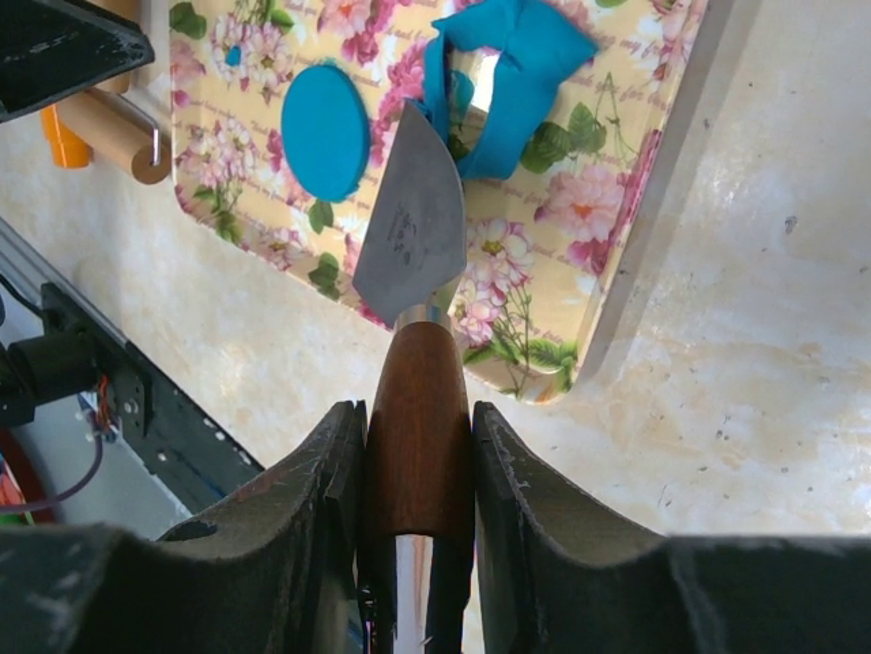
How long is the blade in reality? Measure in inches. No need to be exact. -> About 3 inches
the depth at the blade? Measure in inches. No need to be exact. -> About 10 inches
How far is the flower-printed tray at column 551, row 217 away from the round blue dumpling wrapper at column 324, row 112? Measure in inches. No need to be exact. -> About 5 inches
